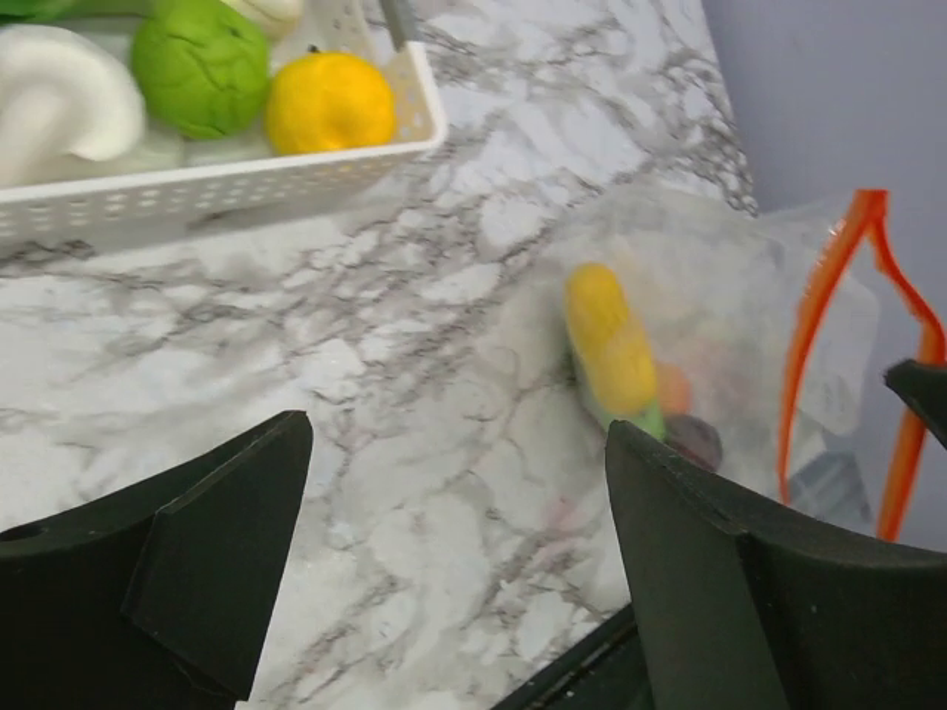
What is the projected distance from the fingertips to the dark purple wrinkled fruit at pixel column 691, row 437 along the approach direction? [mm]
156 mm or so.
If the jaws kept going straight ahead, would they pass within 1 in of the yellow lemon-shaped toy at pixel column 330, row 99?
No
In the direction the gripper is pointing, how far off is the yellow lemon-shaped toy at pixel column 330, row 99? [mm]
Approx. 234 mm.
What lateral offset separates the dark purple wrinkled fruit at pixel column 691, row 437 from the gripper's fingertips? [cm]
Around 16.9 cm right.
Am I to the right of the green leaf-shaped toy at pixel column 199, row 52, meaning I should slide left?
Yes
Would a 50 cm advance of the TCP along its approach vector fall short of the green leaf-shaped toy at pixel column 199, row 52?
No
